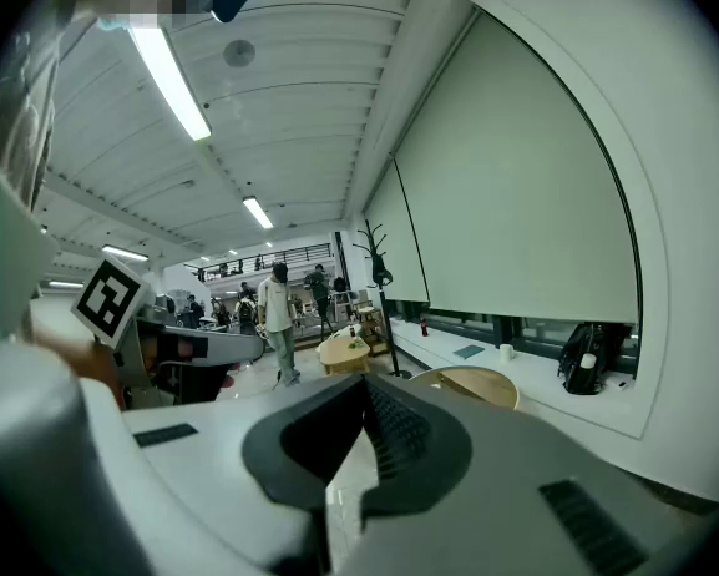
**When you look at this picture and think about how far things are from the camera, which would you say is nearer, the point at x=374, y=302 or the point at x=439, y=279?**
The point at x=439, y=279.

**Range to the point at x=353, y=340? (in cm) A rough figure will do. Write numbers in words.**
Two hundred sixteen centimetres.

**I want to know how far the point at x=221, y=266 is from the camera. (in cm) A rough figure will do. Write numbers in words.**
Four hundred fifty-three centimetres.

